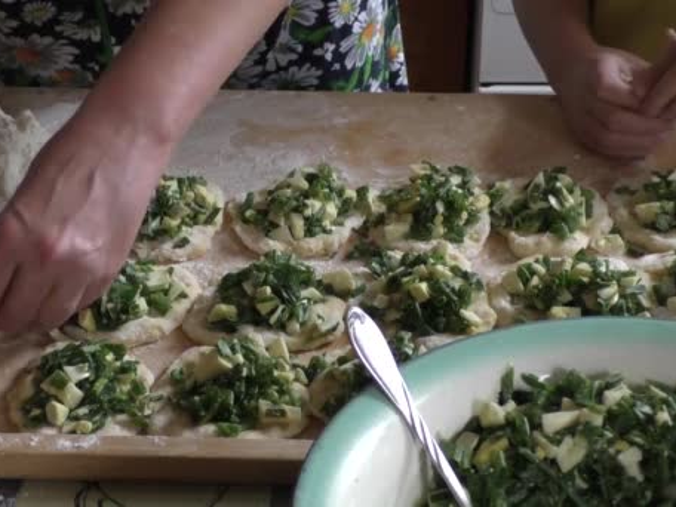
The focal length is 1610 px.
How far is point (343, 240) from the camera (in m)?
1.100
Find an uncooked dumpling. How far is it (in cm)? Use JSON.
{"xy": [230, 392], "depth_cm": 95.2}
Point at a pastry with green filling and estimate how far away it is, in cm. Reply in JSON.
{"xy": [570, 289], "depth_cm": 102.0}
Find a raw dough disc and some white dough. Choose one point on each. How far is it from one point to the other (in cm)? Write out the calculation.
Raw dough disc: at (184, 423), depth ≈ 95.9 cm
White dough: at (264, 334), depth ≈ 101.8 cm
Gap in the image plane ≈ 6.9 cm
Depth gap = 101.8 - 95.9 = 5.9 cm
Straight-line distance = √(gap in the image plane² + depth gap²) = √(6.9² + 5.9²) = 9.1 cm
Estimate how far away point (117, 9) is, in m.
1.122
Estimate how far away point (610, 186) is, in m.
1.134
